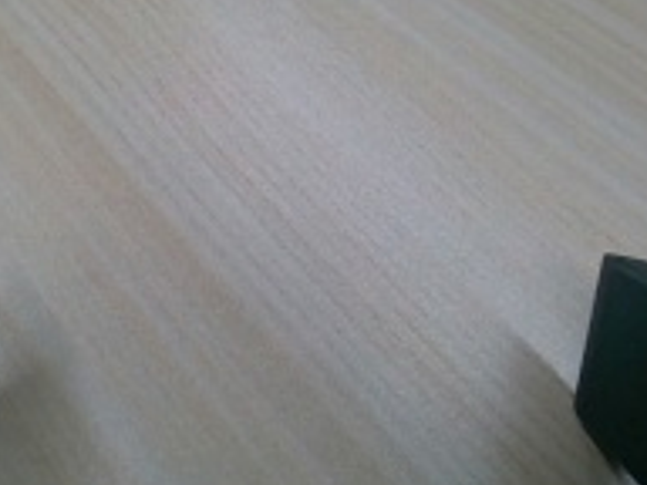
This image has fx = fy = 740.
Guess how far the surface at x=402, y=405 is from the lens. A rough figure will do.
11 centimeters.
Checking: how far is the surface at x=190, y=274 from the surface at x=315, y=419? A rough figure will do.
3 centimeters.
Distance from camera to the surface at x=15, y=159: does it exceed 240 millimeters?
No.
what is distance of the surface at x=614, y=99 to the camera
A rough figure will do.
13 centimeters.
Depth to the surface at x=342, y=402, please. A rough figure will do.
11 centimeters.
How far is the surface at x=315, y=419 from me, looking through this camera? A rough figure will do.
11 centimeters.
